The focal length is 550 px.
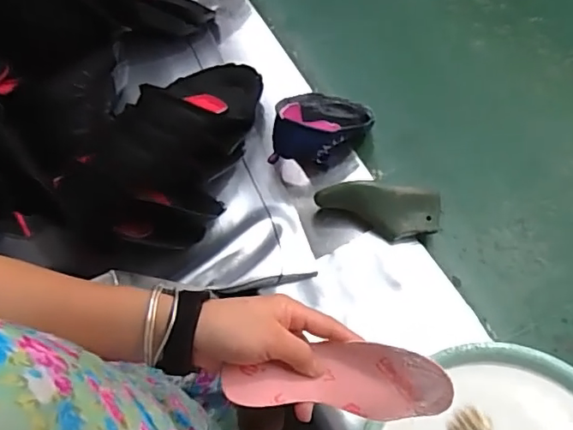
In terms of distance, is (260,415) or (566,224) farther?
(260,415)

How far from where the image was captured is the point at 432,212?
30.71 inches

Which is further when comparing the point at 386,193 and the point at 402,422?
the point at 386,193

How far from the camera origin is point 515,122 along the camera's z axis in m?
0.892

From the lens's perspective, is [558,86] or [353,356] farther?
[558,86]

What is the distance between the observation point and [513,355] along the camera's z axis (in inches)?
23.94

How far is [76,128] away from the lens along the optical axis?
79.8 centimetres

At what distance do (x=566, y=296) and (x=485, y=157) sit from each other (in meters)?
0.252

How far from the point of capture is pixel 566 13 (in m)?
0.965

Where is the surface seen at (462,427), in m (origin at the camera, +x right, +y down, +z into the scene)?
(0.127, 0.155, 0.391)

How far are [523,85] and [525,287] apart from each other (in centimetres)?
36.3

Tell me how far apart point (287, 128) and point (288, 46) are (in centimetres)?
28.5

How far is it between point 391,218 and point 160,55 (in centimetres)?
51.1

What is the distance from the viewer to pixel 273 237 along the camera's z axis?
80.6 cm

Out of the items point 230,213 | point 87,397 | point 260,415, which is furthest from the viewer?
point 260,415

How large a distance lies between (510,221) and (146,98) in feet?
1.883

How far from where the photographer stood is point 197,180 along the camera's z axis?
29.70 inches

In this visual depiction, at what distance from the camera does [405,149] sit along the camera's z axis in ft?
2.977

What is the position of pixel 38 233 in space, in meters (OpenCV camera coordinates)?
(-0.288, 0.022, 0.647)

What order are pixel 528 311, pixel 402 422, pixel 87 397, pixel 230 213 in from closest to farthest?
1. pixel 87 397
2. pixel 402 422
3. pixel 528 311
4. pixel 230 213

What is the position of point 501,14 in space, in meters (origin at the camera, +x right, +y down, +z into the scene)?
(0.394, -0.366, 0.987)

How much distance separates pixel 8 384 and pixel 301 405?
244 mm

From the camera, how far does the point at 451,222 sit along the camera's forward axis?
2.719 feet
